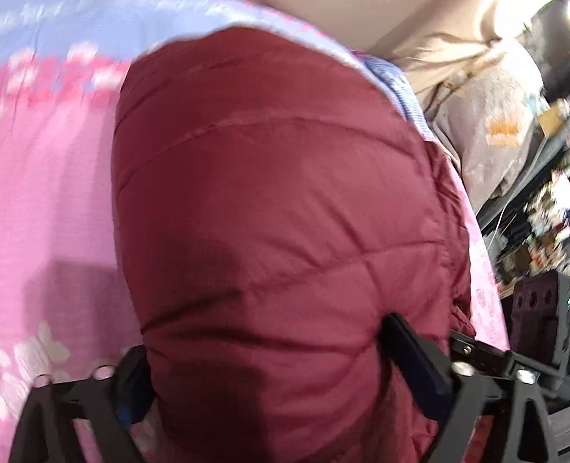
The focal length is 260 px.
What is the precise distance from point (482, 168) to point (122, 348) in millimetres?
736

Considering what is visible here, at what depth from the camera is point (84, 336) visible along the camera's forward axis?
0.305ft

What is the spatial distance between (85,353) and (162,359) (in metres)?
0.071

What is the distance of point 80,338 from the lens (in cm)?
9.1

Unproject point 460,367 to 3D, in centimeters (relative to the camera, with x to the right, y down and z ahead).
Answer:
(5.8, 4.4, 6.1)

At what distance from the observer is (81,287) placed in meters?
0.104

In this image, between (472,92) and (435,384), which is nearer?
(435,384)

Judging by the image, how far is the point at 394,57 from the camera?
497mm

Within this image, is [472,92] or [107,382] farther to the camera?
[472,92]

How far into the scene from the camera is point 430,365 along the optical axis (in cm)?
6.5

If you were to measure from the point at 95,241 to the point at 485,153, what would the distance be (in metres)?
0.742

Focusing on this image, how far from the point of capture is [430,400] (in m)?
0.059

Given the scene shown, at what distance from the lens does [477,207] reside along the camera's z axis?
539 millimetres

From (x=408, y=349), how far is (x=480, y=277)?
480 millimetres

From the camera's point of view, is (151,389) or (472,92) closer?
(151,389)

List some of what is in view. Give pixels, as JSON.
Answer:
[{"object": "maroon puffer jacket", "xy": [273, 205]}, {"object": "pink bedspread", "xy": [30, 205]}]

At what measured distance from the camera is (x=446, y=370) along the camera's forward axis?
61 mm

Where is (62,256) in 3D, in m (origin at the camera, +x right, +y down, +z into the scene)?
(-0.125, 0.012, 0.103)
